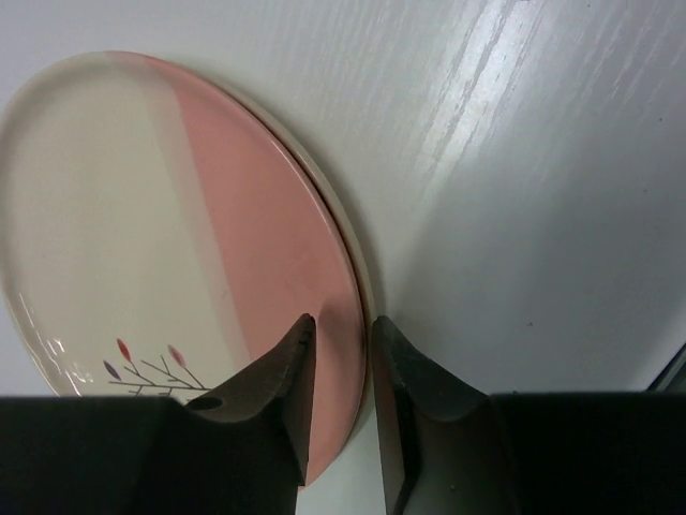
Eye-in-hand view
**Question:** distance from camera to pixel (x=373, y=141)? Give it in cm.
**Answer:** 14.3

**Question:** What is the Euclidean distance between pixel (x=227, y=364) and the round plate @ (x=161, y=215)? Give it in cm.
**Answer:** 7.4

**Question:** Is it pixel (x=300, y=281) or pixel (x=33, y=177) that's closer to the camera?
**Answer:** pixel (x=300, y=281)

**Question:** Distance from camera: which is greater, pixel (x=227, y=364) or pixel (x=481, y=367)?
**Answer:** pixel (x=227, y=364)

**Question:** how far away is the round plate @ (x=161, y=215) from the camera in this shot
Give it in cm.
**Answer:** 18.3

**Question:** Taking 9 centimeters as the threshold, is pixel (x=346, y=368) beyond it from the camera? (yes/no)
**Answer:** yes

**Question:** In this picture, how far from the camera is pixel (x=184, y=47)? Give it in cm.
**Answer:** 16.0

